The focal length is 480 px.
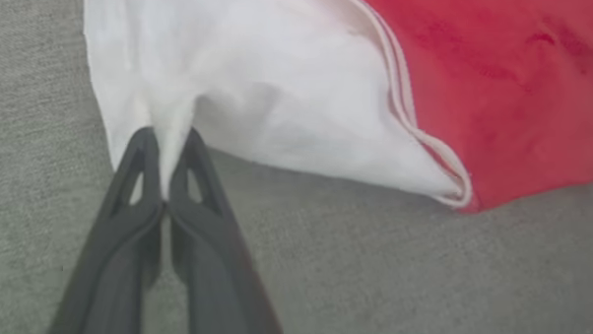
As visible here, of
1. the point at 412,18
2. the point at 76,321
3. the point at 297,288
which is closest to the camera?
the point at 76,321

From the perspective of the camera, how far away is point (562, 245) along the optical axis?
0.190 meters

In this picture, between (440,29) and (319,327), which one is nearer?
(319,327)

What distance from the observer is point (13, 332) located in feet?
0.383

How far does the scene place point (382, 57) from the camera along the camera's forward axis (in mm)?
164

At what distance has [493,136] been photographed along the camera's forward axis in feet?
0.597

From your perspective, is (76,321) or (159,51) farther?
(159,51)

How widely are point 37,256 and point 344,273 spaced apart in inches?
3.54

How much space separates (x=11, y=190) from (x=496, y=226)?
0.156m

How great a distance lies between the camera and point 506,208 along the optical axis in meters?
0.186

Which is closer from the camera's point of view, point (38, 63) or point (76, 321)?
point (76, 321)

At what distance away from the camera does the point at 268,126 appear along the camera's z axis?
0.141 metres

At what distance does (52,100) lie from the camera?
133 millimetres

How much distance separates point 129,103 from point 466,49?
0.126 metres

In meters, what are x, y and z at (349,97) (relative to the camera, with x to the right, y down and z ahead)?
(0.016, -0.022, 0.153)

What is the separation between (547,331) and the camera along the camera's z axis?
0.180 metres

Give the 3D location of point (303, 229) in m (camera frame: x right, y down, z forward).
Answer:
(0.002, 0.019, 0.155)

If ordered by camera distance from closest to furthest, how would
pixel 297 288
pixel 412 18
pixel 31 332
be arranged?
pixel 31 332 → pixel 297 288 → pixel 412 18

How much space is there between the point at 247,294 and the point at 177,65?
0.086 metres

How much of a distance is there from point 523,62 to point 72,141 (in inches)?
6.45

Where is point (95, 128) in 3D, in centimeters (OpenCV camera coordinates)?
(-5.9, -1.1, 13.6)

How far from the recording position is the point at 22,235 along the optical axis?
0.399 feet
